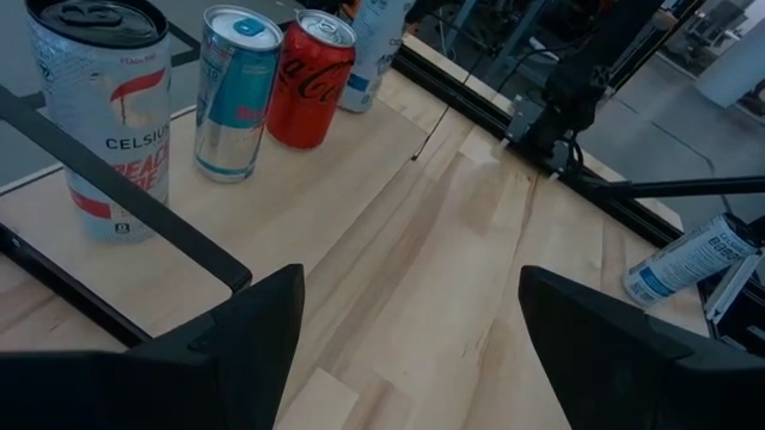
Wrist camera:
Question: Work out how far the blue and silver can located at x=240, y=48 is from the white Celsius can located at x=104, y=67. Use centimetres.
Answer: 9.6

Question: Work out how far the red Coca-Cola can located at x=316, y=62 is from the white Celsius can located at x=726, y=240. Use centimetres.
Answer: 51.4

